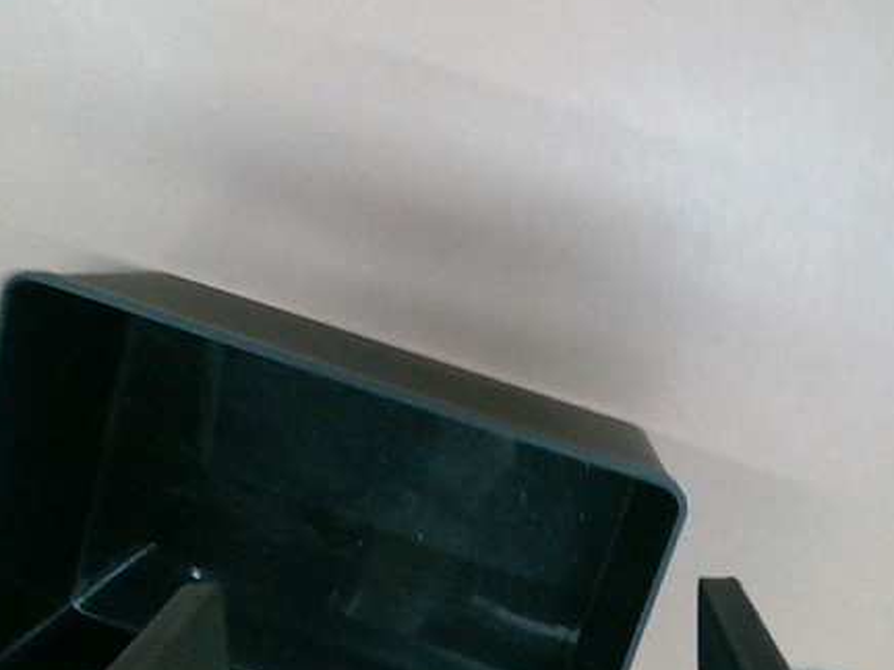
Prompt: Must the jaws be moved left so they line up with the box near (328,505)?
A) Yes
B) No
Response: A

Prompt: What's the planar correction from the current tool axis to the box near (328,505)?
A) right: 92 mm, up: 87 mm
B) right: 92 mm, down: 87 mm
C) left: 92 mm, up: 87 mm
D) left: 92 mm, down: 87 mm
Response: D

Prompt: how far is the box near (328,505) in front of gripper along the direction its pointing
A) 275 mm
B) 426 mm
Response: A

